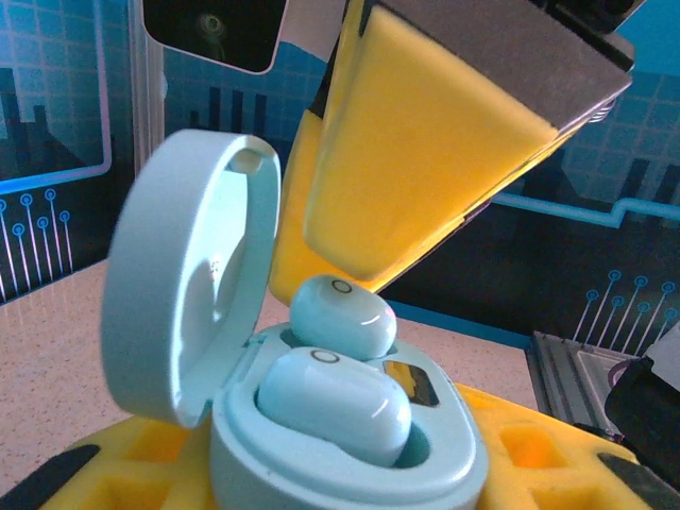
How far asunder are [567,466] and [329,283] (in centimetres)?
4.9

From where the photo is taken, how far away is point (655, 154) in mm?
551

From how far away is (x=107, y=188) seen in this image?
27.83 inches

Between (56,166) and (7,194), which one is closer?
(7,194)

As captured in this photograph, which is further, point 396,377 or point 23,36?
point 23,36

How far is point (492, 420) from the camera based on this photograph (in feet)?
0.23

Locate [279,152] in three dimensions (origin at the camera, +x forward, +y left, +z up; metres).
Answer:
(0.701, 0.102, 0.173)

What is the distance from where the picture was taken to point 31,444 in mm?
366

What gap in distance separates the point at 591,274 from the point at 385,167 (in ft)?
2.21

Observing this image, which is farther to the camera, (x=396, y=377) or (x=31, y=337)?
(x=31, y=337)

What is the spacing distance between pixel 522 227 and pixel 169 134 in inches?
24.67

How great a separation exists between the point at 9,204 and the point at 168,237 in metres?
0.67

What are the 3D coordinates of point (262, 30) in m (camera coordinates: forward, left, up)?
(0.133, 0.025, 0.073)

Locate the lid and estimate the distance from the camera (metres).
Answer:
(181, 265), 0.047 metres

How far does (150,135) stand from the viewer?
73.7 cm

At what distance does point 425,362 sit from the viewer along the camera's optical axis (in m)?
0.08

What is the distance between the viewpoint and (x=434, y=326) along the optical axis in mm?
674

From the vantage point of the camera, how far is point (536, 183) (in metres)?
0.60

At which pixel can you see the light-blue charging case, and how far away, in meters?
[351,468], 0.048 meters
